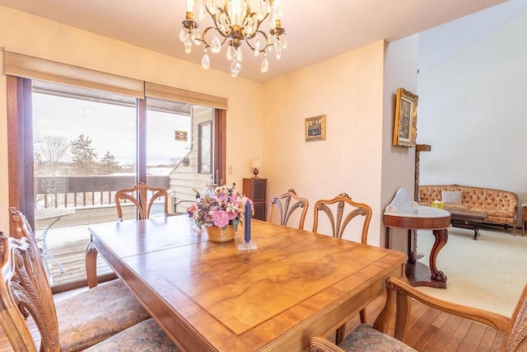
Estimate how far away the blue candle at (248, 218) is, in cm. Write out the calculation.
Edges: (247, 199), (247, 242)
Actual span: about 23.9 cm
Span in the image = 242 - 199 = 43 px
Focal length: about 260 px
Depth = focal length * actual span / span in the image = 260 * 23.9 / 43 = 144.5 cm
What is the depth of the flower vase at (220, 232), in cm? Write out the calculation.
Edges: (206, 232), (236, 231)
Actual span: about 18.1 cm
Span in the image = sqrt((236 - 206)^2 + (232 - 231)^2) = 30 px
Depth = focal length * actual span / span in the image = 260 * 18.1 / 30 = 156.9 cm
